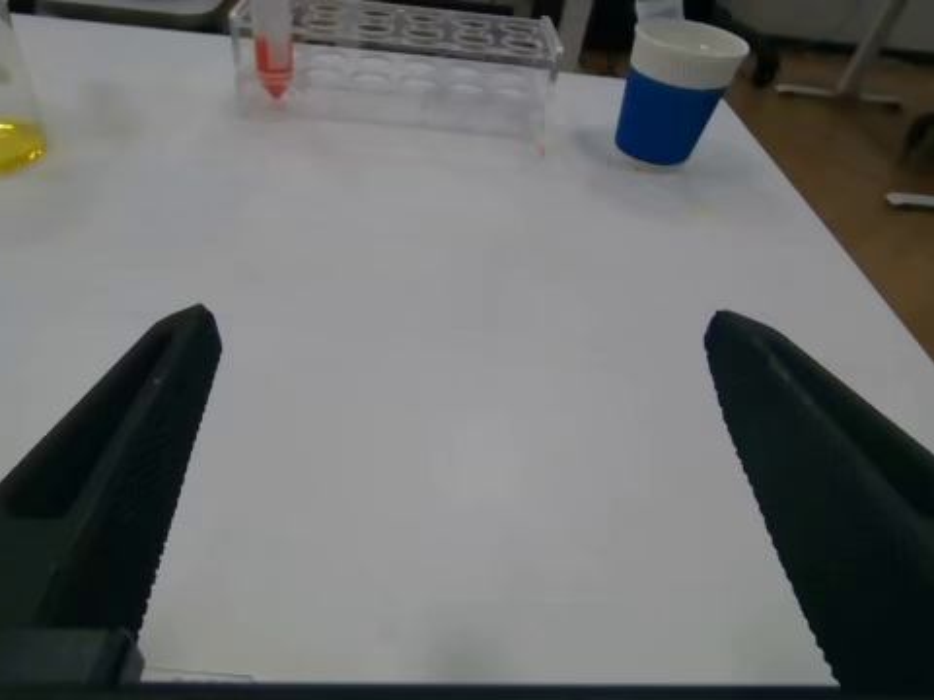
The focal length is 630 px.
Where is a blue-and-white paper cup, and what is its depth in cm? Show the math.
Position in the image: (689, 55)
Endpoints: (627, 84), (717, 102)
Size in pixels = sqrt((717 - 627)^2 + (102 - 84)^2) = 92 px
True size: about 6.3 cm
Depth = focal length * true size / size in pixels = 630 * 6.3 / 92 = 43.1 cm
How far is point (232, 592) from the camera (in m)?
0.228
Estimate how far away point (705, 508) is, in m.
0.272
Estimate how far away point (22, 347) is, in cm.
30.2
